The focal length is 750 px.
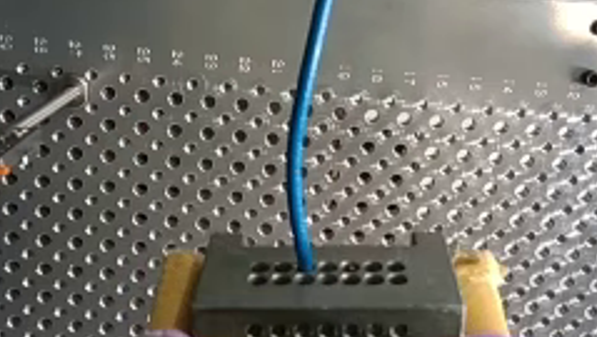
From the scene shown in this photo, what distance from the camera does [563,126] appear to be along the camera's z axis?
0.46m

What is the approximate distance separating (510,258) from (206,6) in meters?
0.25

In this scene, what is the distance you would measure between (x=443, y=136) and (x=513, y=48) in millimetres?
66

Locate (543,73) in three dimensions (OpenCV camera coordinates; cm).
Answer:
(14.7, -5.7, 44.8)

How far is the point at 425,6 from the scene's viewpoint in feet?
1.43

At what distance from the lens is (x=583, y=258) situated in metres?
0.48

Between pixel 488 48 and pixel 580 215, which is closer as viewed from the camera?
pixel 488 48

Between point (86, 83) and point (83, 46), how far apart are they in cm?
2.2

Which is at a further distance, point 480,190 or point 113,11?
point 480,190

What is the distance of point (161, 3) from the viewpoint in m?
0.44

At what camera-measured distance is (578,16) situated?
437mm

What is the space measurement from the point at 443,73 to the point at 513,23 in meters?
0.05

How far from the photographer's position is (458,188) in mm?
474

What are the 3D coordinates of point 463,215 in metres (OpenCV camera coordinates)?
(0.105, 0.030, 0.476)

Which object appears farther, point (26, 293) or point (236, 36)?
point (26, 293)

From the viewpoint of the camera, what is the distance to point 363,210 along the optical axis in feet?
1.57

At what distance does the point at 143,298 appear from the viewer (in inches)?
19.58

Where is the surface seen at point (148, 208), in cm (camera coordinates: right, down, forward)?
(-9.4, 2.5, 47.7)

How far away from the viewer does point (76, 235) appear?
0.48 meters

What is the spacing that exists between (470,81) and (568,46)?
6.0 centimetres

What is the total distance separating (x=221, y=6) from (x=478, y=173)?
0.619 feet
